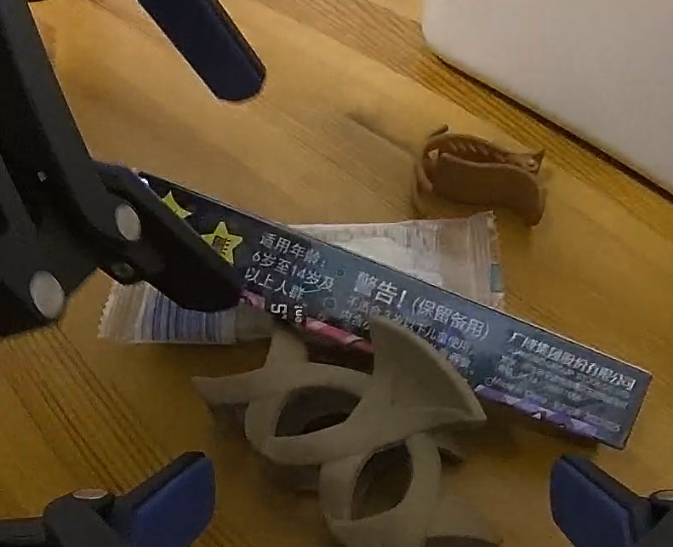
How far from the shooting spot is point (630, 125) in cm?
23.5

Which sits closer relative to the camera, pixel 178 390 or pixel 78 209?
pixel 78 209

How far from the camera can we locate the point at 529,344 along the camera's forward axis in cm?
16.6

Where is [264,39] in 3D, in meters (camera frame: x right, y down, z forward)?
(-0.039, -0.123, 0.318)

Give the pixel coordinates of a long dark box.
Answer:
(437, 330)

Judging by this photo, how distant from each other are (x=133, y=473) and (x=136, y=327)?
0.167 ft

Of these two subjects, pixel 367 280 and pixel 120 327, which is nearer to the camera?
pixel 367 280

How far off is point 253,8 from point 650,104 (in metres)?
0.224

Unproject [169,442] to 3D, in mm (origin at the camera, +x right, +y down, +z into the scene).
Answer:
(-50, 50, 181)

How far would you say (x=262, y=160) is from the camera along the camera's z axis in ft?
0.853

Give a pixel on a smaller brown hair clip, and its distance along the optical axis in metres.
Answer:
(478,175), 0.234 metres

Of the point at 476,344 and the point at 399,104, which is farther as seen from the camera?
the point at 399,104

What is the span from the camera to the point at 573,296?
8.61 inches

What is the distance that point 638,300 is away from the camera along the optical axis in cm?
21.8

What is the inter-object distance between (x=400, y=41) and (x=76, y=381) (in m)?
0.232

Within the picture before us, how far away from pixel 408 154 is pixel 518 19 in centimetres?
7.4

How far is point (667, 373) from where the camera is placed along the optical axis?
0.653 feet

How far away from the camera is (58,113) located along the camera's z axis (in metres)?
0.105

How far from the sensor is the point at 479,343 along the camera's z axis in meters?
0.168
